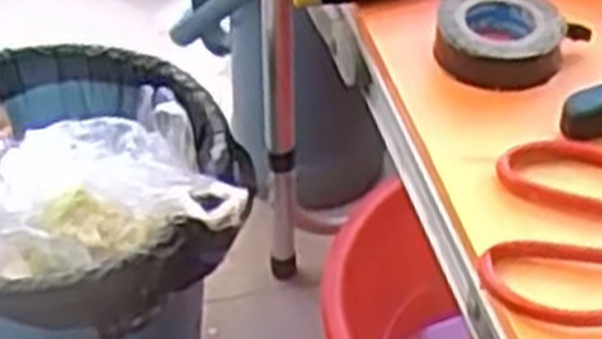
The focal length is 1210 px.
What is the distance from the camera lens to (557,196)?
456mm

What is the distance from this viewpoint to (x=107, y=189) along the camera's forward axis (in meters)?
0.897

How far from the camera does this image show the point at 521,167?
1.522ft

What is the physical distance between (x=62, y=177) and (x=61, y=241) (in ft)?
0.158

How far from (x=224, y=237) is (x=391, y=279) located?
0.759 ft

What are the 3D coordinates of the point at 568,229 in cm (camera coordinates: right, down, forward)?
(9.7, 2.2, 43.8)

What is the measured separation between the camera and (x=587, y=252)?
16.87 inches

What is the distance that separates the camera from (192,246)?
0.863 m

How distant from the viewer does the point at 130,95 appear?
0.986m

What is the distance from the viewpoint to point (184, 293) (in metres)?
0.913

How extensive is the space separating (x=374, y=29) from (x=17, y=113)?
1.793ft

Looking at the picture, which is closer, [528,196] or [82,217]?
[528,196]

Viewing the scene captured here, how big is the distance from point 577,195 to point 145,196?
18.96 inches

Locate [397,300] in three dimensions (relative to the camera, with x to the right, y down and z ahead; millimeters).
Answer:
(86, 117, 1083)

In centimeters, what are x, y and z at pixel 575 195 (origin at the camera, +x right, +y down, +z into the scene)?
(10.3, 1.0, 45.0)

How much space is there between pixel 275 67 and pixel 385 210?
167 mm

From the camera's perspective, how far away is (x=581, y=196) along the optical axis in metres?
0.448

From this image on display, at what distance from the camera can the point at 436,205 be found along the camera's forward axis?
19.10 inches
